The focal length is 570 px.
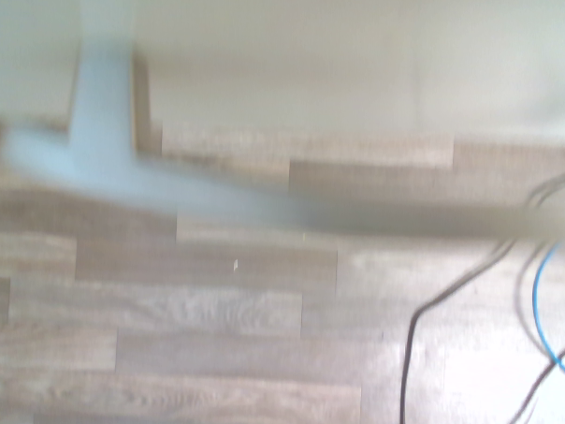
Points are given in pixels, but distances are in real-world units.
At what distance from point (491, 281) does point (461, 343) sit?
0.101 metres

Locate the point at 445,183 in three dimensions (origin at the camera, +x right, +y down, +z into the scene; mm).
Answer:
(245, -42, 854)

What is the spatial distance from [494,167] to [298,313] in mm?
365

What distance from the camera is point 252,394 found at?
2.765ft

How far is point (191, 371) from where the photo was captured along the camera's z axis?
2.775ft

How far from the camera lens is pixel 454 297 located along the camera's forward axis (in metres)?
0.845

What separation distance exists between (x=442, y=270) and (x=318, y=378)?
245 millimetres

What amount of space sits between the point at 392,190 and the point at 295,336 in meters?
0.263

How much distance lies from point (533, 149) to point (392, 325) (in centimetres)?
33.6

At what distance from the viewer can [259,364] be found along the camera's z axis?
845 millimetres

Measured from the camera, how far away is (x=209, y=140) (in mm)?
860

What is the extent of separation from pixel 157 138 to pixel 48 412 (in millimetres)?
439

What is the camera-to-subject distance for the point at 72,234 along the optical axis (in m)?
0.857

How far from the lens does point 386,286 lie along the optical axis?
84.7 cm

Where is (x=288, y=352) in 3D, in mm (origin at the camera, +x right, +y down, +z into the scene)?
(9, 209, 845)

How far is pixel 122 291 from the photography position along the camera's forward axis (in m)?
0.853

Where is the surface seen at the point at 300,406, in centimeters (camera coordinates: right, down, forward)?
(2.7, 28.7, 84.1)

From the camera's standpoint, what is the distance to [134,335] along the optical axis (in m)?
0.850
